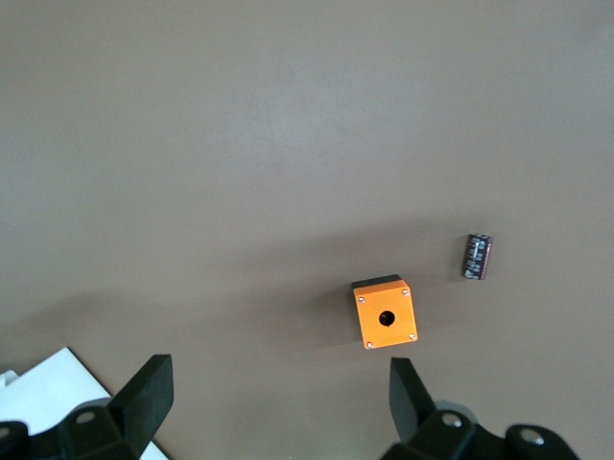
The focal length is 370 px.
measured depth of pixel x=176, y=101: 0.514 metres
camera depth of pixel x=88, y=61: 0.507 metres
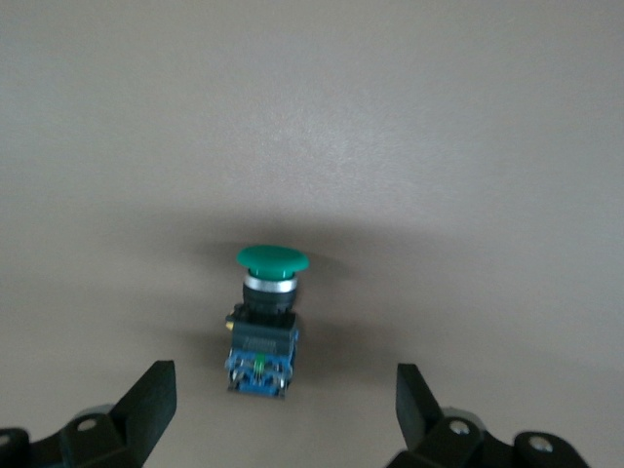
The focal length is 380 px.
measured depth of pixel x=567, y=448: 0.095 metres
camera depth of pixel x=150, y=304: 0.230 metres
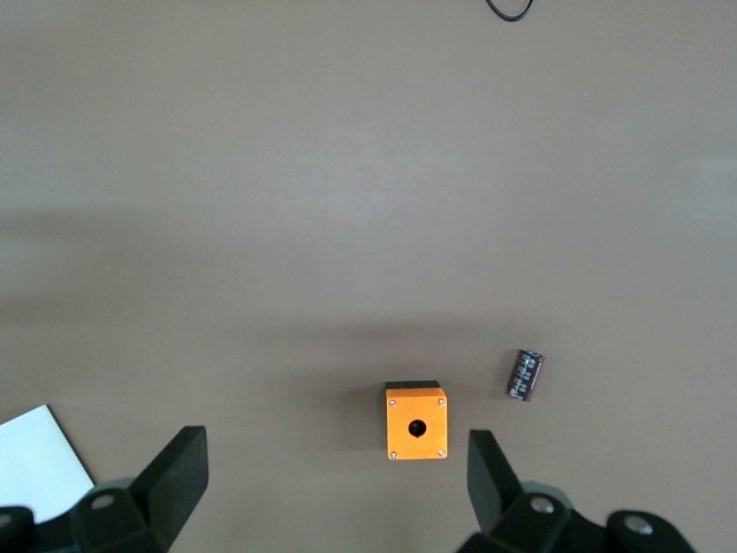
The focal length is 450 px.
measured depth of pixel x=43, y=69: 0.555 metres
camera depth of pixel x=242, y=207: 0.572 metres
